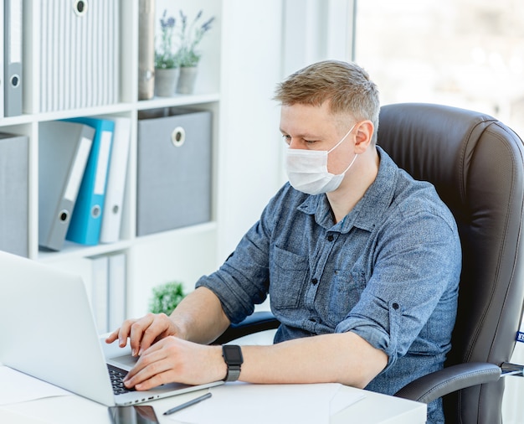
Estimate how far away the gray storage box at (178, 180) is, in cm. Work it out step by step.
Opposite edges: (170, 108), (170, 230)
Real span ≈ 37.1 cm
Span in the image = 230 - 108 = 122 px
Focal length ≈ 880 px
Depth = focal length · real span / span in the image = 880 · 37.1 / 122 = 267.6 cm
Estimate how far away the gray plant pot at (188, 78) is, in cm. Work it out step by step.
Opposite edges: (189, 66), (185, 94)
Real span ≈ 8.7 cm
Span in the image = √((189 - 185)² + (94 - 66)²) = 28 px
Depth = focal length · real span / span in the image = 880 · 8.7 / 28 = 273.4 cm
